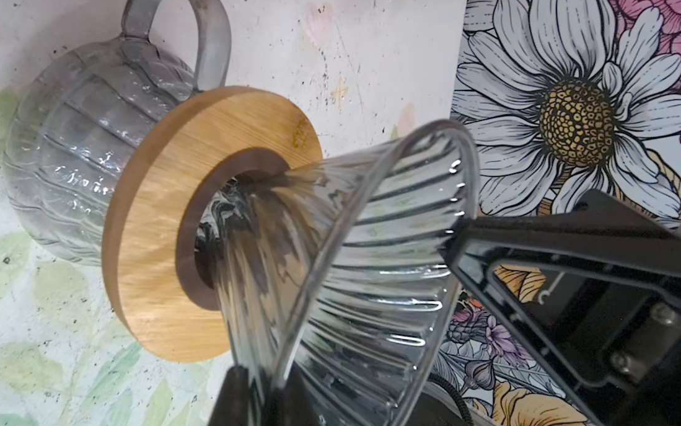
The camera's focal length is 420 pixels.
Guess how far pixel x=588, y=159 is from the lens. About 58.3 cm.
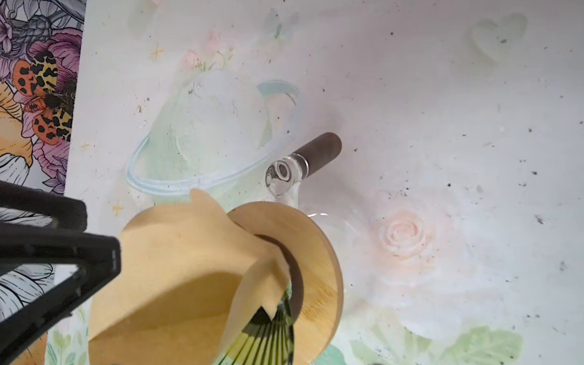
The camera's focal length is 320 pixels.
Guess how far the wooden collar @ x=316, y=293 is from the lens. About 18.3 cm.
